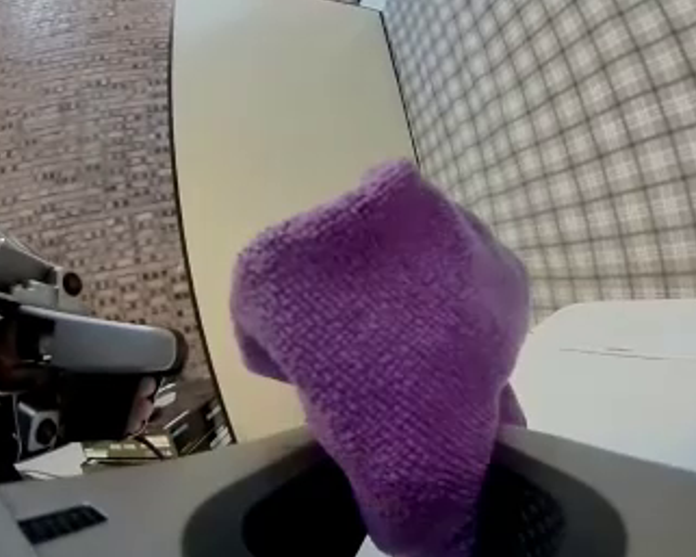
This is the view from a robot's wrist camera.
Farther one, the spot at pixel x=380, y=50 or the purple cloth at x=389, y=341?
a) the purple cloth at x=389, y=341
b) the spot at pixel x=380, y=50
b
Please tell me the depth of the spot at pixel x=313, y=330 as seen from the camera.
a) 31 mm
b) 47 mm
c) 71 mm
c
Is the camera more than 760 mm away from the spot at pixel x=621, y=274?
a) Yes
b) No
b
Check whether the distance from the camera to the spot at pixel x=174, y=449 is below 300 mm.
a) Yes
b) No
b
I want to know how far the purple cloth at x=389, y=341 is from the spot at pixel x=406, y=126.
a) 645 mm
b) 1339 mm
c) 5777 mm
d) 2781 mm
b
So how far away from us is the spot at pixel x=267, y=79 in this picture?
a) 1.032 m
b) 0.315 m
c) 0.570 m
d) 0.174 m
a
